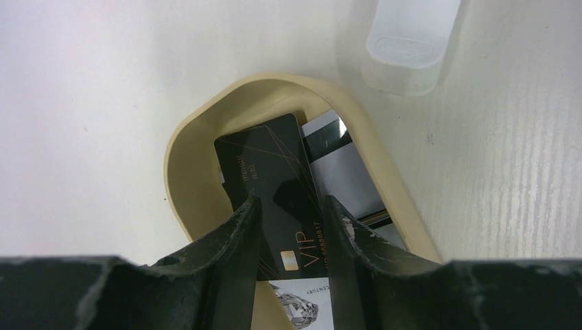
<question>Should the dark credit card go down or up in the frame in order to reach the tan oval tray at [268, 95]?</question>
<answer>up</answer>
<question>Which lateral side of the fingertips, as seen in the photo, is the dark credit card on?</question>
<answer>left</answer>
<question>With a forward move of 17 mm, do the fingertips end up short of where they'd be level with the tan oval tray at [268, 95]?</question>
<answer>yes</answer>
